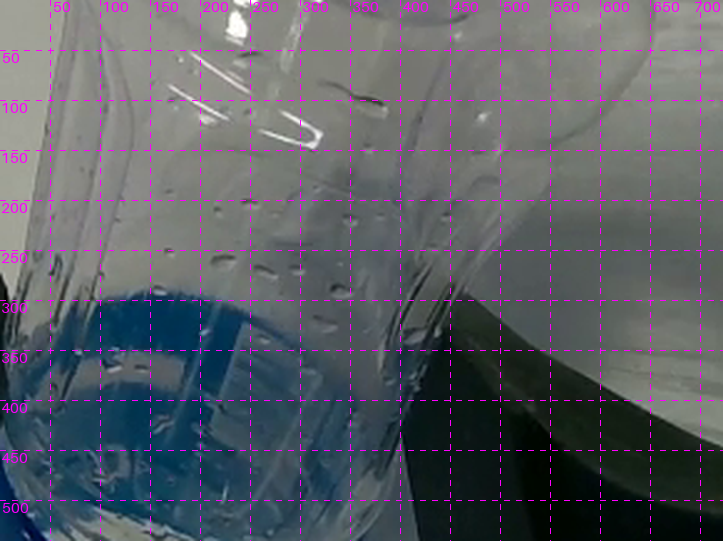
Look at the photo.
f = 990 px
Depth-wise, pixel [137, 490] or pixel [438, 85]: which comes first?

pixel [137, 490]

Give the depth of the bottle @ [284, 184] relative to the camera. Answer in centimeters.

roughly 15.6 cm

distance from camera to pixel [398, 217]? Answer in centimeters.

roughly 16.2 cm

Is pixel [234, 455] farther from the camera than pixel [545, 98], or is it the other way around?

pixel [545, 98]

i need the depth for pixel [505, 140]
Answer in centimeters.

roughly 16.6 cm

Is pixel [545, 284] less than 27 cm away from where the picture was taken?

yes

